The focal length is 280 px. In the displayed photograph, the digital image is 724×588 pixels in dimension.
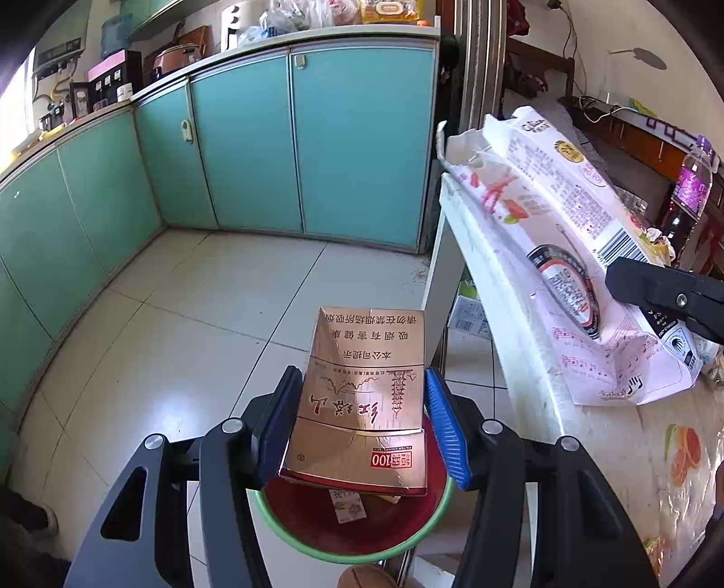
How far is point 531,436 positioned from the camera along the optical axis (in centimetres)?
14.2

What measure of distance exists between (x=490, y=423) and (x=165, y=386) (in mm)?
805

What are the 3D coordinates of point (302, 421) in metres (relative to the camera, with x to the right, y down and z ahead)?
(-0.025, 0.048, 0.105)

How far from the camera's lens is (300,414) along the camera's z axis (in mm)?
107

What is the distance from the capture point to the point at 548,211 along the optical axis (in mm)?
96

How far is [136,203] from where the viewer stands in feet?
3.090

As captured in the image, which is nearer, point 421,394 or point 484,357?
point 421,394

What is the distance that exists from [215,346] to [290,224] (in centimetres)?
54.3

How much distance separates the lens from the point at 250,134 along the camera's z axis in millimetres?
762

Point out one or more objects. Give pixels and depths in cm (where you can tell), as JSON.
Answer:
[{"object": "copper-coloured cigarette box", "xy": [362, 389], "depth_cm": 11.6}, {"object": "tiled floor", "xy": [159, 335], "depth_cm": 71.6}, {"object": "purple-labelled bottle", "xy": [690, 186]}]

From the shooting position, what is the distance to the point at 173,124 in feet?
2.430

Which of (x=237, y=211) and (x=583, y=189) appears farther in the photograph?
(x=237, y=211)

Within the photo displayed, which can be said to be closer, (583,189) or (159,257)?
(583,189)

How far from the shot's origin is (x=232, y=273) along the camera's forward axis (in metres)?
0.921

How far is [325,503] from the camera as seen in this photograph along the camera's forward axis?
1.299 feet

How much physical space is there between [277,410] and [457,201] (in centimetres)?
31.6

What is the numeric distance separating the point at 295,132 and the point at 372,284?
1.834ft

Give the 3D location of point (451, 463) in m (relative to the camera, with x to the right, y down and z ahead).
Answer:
(0.028, 0.050, 0.075)
